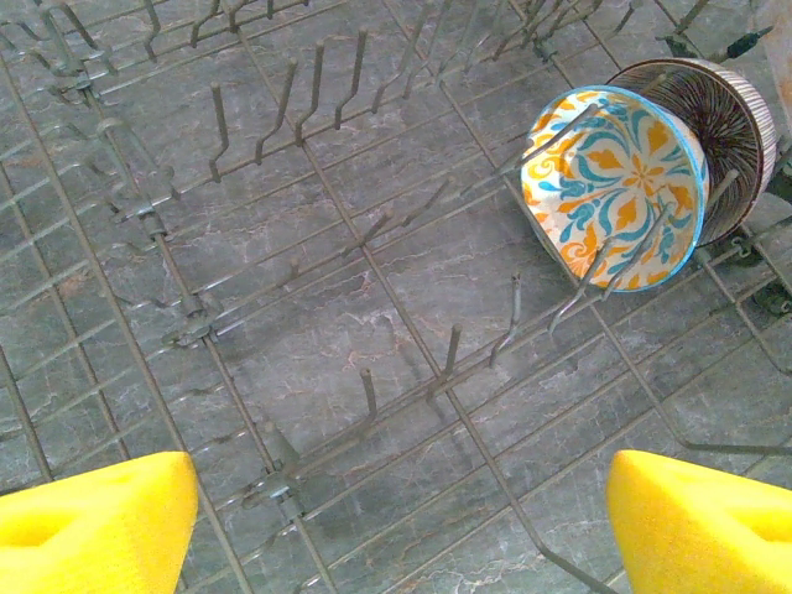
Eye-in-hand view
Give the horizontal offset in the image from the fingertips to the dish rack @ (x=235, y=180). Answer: left: 12.0 cm
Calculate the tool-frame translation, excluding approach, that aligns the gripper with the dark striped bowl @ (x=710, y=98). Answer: right: 16.2 cm; up: 5.4 cm
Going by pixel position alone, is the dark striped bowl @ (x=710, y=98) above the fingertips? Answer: yes
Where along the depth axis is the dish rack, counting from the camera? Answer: 35.0 cm
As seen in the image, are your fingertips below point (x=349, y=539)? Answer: no
